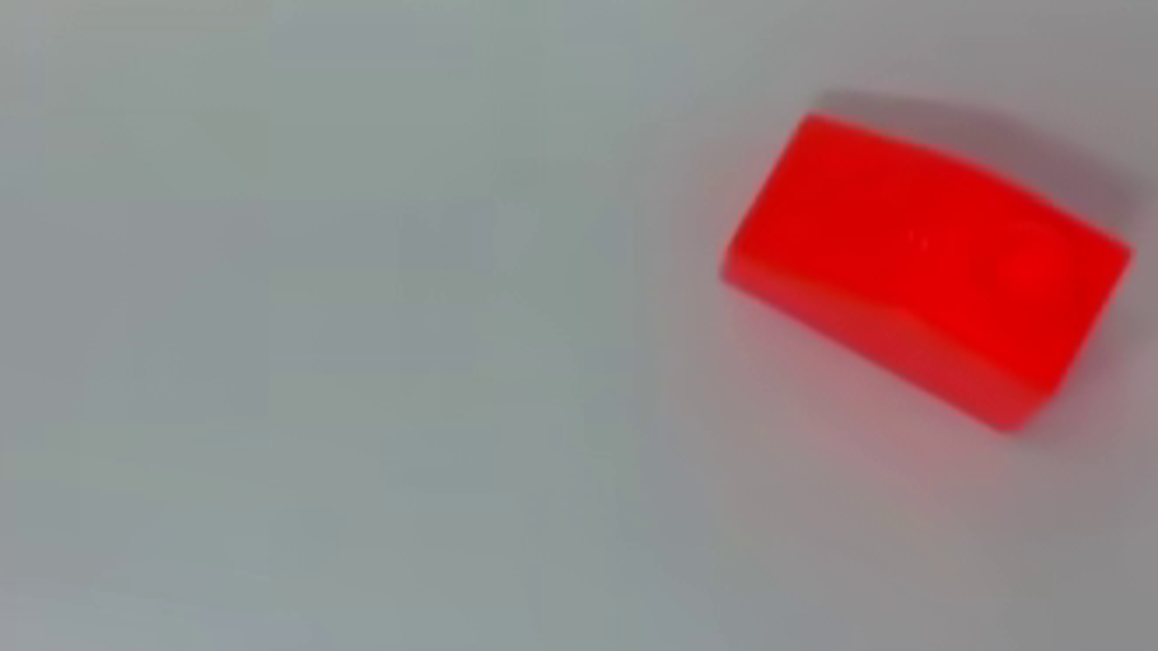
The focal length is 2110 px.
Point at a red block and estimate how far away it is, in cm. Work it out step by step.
Location: (932, 264)
Edge pixels: (771, 177), (1078, 345)
Size in the image = sqrt((1078 - 771)^2 + (345 - 177)^2) = 350 px
Real size ≈ 3.1 cm
Distance from the camera = focal length * real size / size in the image = 2110 * 3.1 / 350 = 18.7 cm
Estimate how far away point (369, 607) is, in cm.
19.9
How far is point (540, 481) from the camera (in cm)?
20.0
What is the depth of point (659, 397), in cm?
20.1
